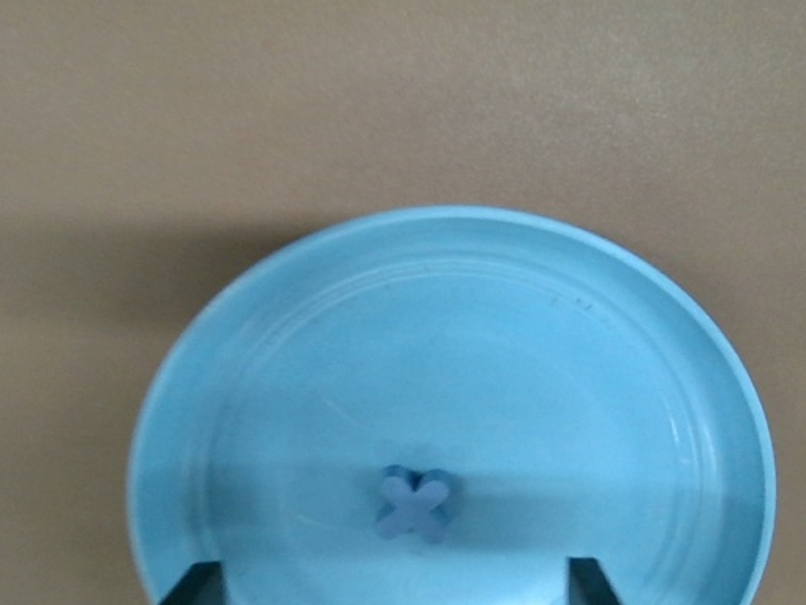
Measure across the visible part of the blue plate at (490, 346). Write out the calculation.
True size ≈ 19.0 cm
Edges: (130, 468), (773, 468)
Size in pixels = 773 - 130 = 643 px
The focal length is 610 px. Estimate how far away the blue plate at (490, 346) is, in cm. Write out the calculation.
Distance from the camera = focal length * true size / size in pixels = 610 * 19.0 / 643 = 18.0 cm
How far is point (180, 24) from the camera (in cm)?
17.0
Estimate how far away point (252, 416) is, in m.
0.194
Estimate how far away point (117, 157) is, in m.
0.180
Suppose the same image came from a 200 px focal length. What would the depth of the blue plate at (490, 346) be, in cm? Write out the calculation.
Distance from the camera = focal length * true size / size in pixels = 200 * 19.0 / 643 = 5.9 cm
